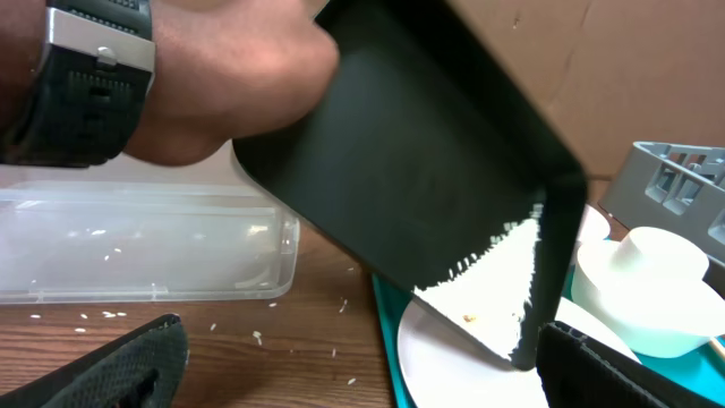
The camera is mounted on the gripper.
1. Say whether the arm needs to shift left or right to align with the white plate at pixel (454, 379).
Right, as far as I can tell.
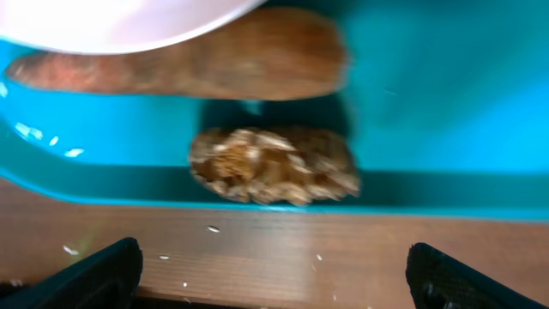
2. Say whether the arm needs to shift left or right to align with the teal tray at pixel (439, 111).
Right, as far as I can tell.
